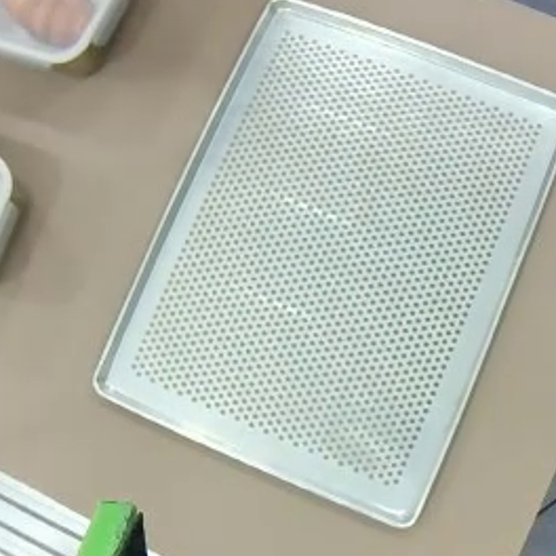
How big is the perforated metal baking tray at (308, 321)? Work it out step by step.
Actual span: about 40.8 cm
Edge pixels: (249, 463), (425, 46)
Span in pixels = sqrt((425 - 249)^2 + (463 - 46)^2) = 453 px
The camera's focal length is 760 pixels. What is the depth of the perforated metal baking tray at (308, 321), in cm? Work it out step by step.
Distance = focal length * actual span / span in pixels = 760 * 40.8 / 453 = 68.5 cm
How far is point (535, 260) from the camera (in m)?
0.65
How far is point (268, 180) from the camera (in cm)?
67.3
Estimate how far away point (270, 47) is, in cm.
69.0
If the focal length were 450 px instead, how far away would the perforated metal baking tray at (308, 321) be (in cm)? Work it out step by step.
Distance = focal length * actual span / span in pixels = 450 * 40.8 / 453 = 40.5 cm
